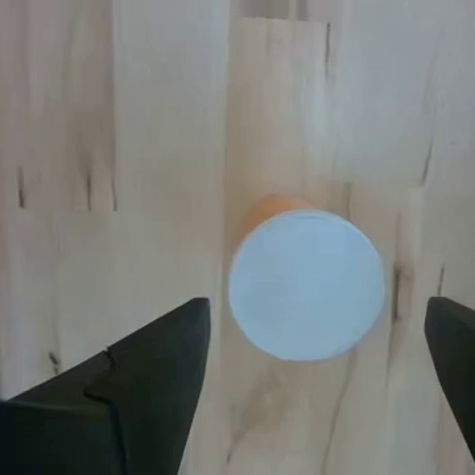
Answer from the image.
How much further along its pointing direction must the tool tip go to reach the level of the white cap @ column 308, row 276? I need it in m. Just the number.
0.013
